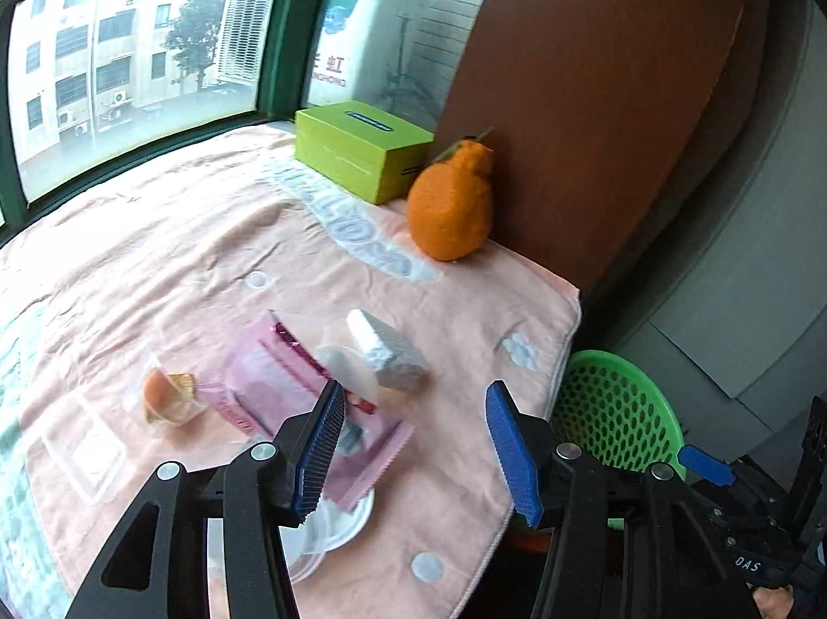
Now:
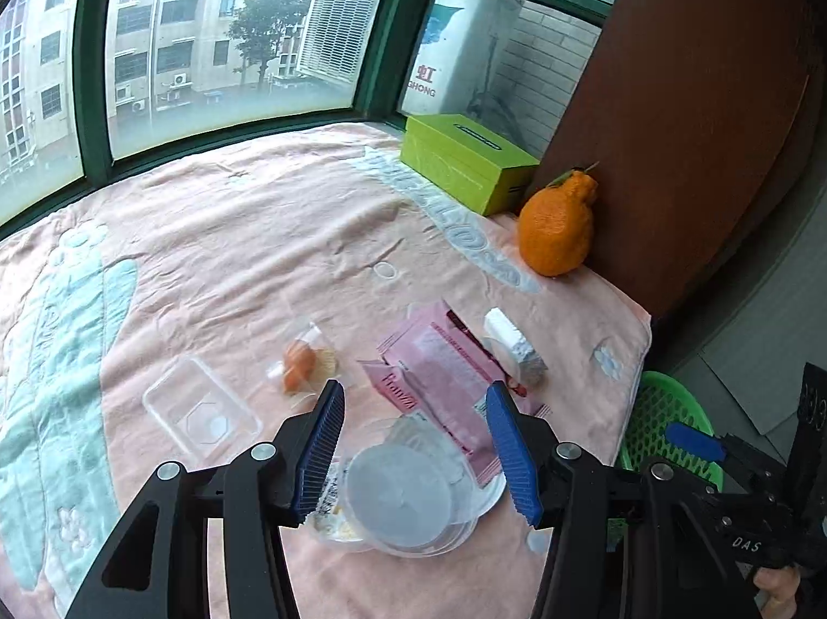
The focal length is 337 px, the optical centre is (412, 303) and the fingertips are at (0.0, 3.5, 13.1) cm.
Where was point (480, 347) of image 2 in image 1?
[309, 361]
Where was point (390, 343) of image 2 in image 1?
[227, 363]
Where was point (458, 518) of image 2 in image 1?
[315, 547]
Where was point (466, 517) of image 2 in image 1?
[322, 546]
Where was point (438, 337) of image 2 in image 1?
[264, 354]
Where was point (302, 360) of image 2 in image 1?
[149, 390]
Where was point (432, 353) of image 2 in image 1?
[259, 372]
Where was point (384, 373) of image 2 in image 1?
[218, 397]
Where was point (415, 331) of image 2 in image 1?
[245, 349]
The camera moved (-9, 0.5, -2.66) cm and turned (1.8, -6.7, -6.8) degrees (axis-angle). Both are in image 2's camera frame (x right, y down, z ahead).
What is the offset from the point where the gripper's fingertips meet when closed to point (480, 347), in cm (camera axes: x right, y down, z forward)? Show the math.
In image 1: (309, 361)
Lens distortion: small
With the camera's turn undone = (309, 361) rotated by (-1.8, 6.7, 6.8) degrees = (344, 360)
Disparity in x = 344 - 480 = -136 px
Pixels from centre = 344 - 412 = -68 px
Depth = (focal length * move right - pixels from centre * move ahead) / disparity = (337 * (-9) - (-68) * (-2.66)) / (-136) = (-3033 - 180.88) / (-136) = -3213.88 / (-136) = 23.6 cm
Right of the camera = (x - centre x) * depth / focal length = (480 - 412) * 23.6 / 337 = 4.8 cm
Down from the camera = (y - centre y) * depth / focal length = (347 - 303) * 23.6 / 337 = 3.1 cm
Offset = (right, down, depth) - fingertips = (4.8, 3.1, 23.6) - (0.0, 3.5, 13.1) = (4.8, -0.4, 10.5) cm
Between the fingers? no
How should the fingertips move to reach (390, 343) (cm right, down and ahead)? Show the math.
In image 1: (227, 363)
Lens distortion: too large to triangulate
Depth ≈ 24.0 cm
Right of the camera = (x - centre x) * depth / focal length = (390 - 412) * 24.0 / 337 = -1.6 cm
Down from the camera = (y - centre y) * depth / focal length = (343 - 303) * 24.0 / 337 = 2.8 cm
Offset = (right, down, depth) - fingertips = (-1.6, 2.8, 24.0) - (0.0, 3.5, 13.1) = (-1.6, -0.7, 10.9) cm
Between the fingers? no
